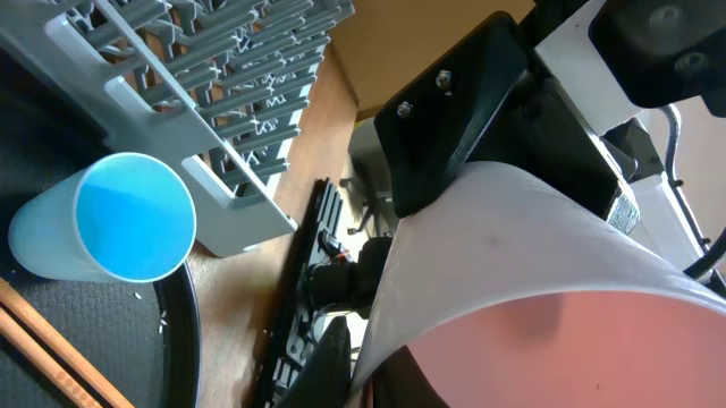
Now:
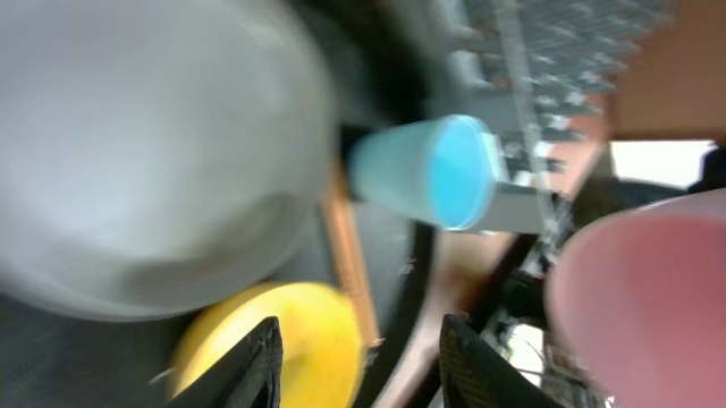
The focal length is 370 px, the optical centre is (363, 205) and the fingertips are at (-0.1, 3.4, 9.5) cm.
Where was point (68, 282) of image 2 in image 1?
out of view
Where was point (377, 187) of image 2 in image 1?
[50, 263]
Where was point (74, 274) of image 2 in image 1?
out of view
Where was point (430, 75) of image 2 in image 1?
[89, 112]
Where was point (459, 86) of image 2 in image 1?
[126, 117]
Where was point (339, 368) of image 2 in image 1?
out of view
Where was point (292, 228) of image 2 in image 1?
out of view
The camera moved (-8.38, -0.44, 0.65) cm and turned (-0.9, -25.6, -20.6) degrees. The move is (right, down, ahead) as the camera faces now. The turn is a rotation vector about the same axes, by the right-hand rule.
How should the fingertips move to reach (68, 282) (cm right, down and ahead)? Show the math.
Match in image 1: out of view, so can't triangulate
Estimated depth ≈ 16.8 cm
Right of the camera ≈ -13.6 cm
Down from the camera ≈ 3.6 cm
Offset = (right, down, depth) - fingertips = (-13.6, 3.6, 16.8) - (-0.1, 3.4, 9.5) = (-13.5, 0.2, 7.3) cm
Between the fingers? no
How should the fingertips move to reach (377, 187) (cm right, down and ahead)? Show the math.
Match in image 1: (50, 263)
Lens distortion: small
Corrected for the turn = (50, 263) rotated by (0.9, 25.6, 20.6) degrees = (265, 182)
Parallax in x = 265 - 377 = -112 px
Pixels from centre = 265 - 363 = -98 px
Depth = (focal length × move right - pixels from centre × move ahead) / parallax = (370 × (-8.38) - (-98) × 0.65) / (-112) = (-3100.6 - (-63.7)) / (-112) = -3036.9 / (-112) = 27.1 cm
Right of the camera = (x - centre x) × depth / focal length = (377 - 363) × 27.1 / 370 = 1.0 cm
Down from the camera = (y - centre y) × depth / focal length = (187 - 205) × 27.1 / 370 = -1.3 cm
Offset = (right, down, depth) - fingertips = (1.0, -1.3, 27.1) - (-0.1, 3.4, 9.5) = (1.1, -4.7, 17.6) cm
Between the fingers? no
